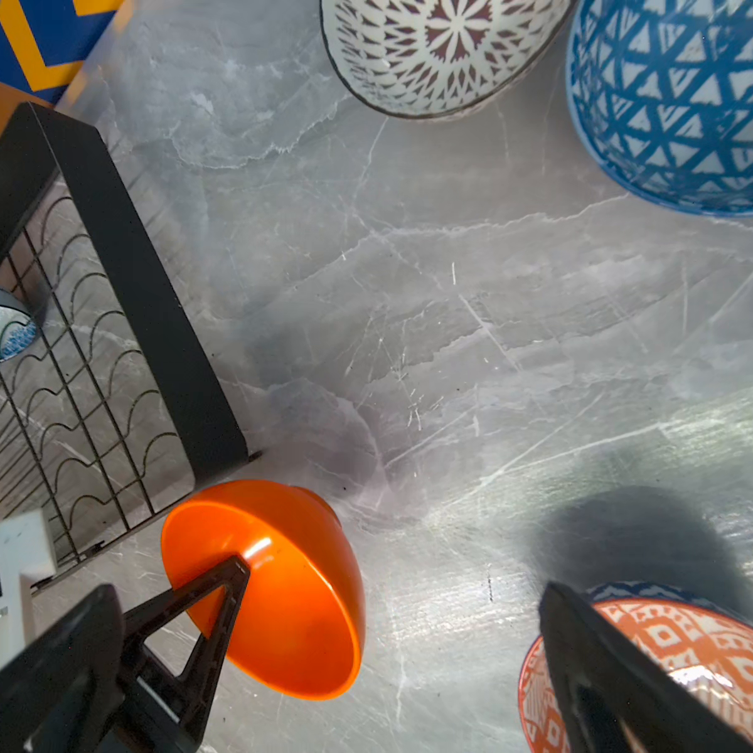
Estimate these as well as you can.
Operator: Taking min over x of the image's centre point and the dish rack at [90, 430], which would be picked, the centre or the object?
Robot: the object
Operator: Does the left half of the photo contain less or more of the dish rack at [90, 430] than the right half?
Robot: more
